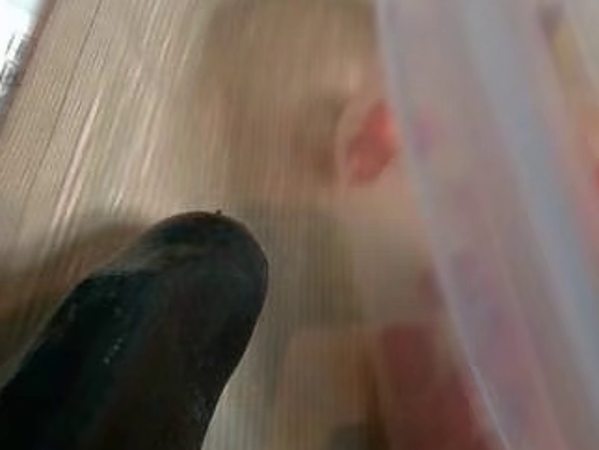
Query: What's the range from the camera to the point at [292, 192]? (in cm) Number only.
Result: 14.8
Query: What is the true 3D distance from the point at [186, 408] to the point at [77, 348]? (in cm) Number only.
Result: 2.0
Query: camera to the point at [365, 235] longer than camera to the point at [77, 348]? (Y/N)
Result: Y
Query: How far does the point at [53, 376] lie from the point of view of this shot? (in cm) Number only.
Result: 6.7
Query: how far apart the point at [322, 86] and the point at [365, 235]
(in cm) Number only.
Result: 4.0
